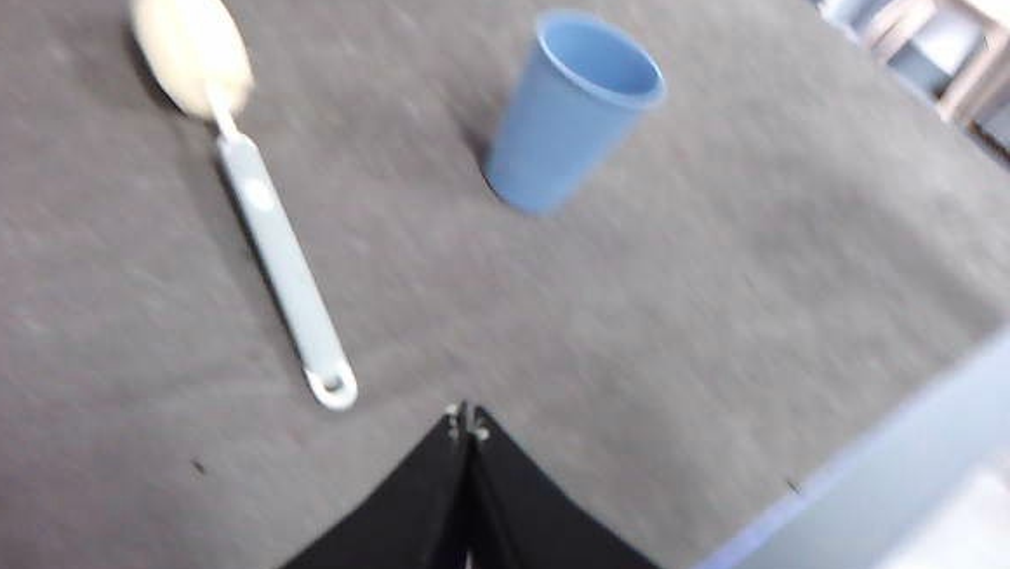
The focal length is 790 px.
Give me the direct distance from the handle near (327, 369) to the light blue cup near (590, 100). Answer: Roughly 0.21 meters in a straight line.
Jaw opening for the light blue cup near (590, 100)? Answer: About 0.07 meters across.
I need the length of the light blue cup near (590, 100). Answer: It's about 0.12 meters long.
